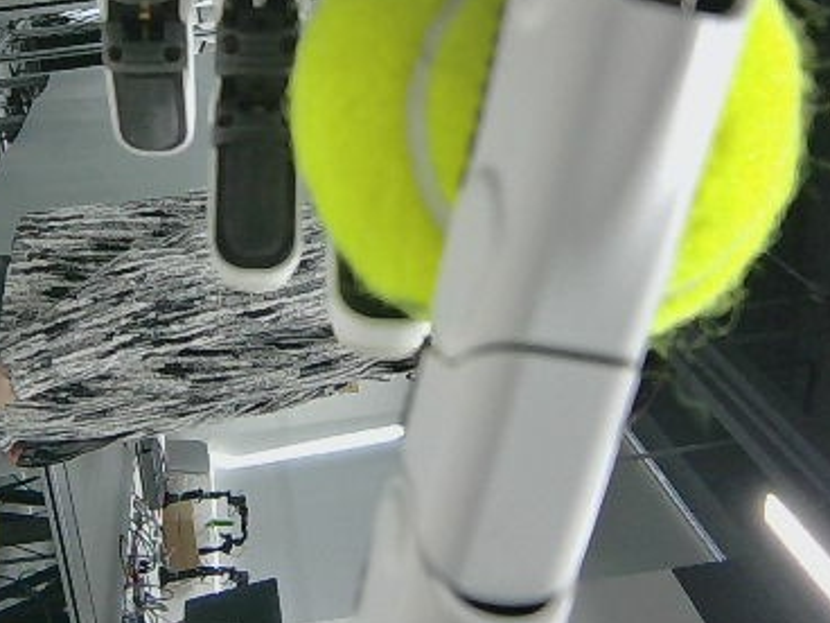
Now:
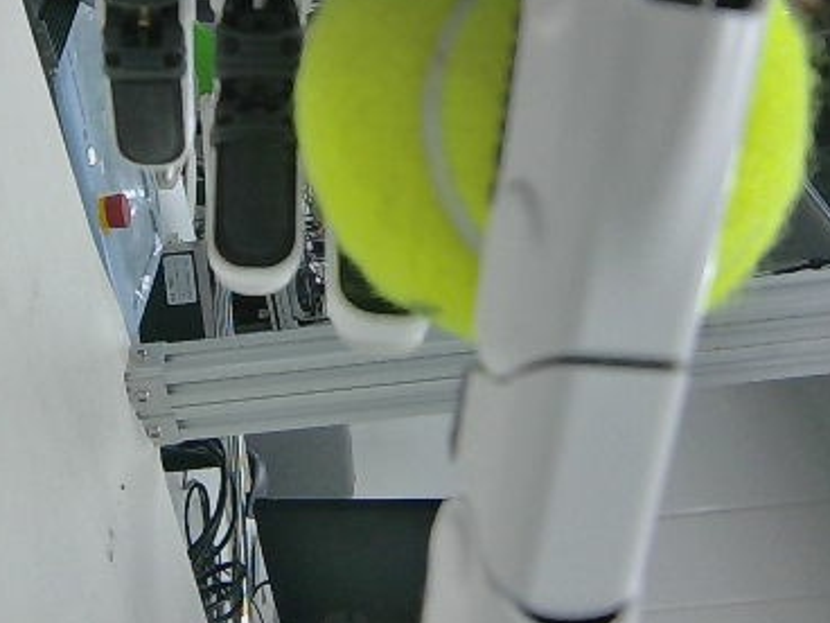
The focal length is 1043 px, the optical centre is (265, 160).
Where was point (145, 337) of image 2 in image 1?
out of view
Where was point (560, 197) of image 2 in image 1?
moved
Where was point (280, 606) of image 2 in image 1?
out of view
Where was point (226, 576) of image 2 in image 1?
out of view
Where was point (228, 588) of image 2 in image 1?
out of view
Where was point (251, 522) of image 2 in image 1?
out of view
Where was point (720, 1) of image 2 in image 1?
on the gripper
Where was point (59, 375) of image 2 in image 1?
out of view
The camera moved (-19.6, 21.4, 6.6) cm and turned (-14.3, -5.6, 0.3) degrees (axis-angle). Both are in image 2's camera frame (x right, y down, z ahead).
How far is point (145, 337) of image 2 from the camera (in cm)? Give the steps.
In image 1: out of view, so can't triangulate
Estimated depth ≈ 104.2 cm
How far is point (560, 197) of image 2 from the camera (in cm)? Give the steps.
In image 1: it moved, so can't triangulate
Estimated depth ≈ 7.7 cm
